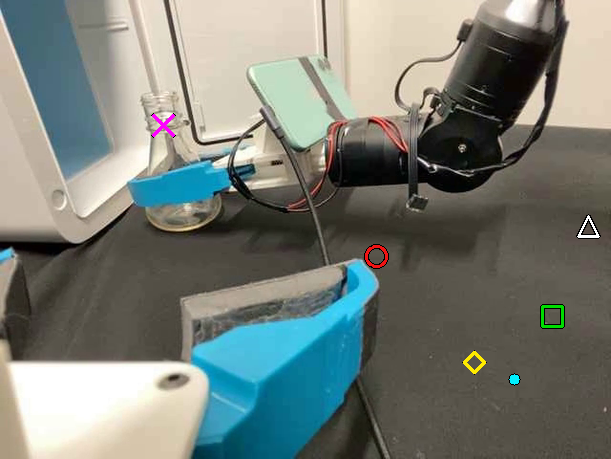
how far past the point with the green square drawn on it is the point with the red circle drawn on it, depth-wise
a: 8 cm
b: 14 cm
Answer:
a
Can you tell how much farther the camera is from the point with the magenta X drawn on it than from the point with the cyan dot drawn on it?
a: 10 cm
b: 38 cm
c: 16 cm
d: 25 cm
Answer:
c
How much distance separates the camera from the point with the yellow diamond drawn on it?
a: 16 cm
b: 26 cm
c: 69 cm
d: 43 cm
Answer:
b
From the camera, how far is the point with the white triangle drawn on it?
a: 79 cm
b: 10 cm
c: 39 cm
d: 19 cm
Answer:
c
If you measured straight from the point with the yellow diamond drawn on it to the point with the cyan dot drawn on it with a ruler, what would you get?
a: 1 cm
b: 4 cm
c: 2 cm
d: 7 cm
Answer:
c
